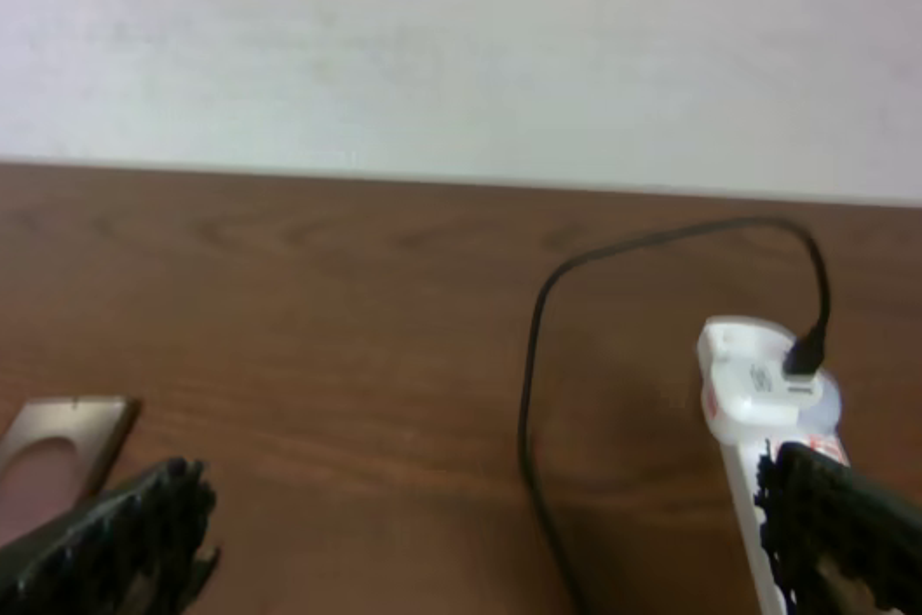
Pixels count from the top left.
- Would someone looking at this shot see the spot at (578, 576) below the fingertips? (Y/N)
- Y.
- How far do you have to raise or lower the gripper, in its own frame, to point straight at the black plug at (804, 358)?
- 93 millimetres down.
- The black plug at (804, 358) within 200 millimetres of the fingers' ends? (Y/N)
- N.
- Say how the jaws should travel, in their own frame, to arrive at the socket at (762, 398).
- 162 millimetres right; 110 millimetres down; 192 millimetres forward.
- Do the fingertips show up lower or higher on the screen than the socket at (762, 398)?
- Lower.
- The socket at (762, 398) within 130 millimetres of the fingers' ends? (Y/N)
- N.
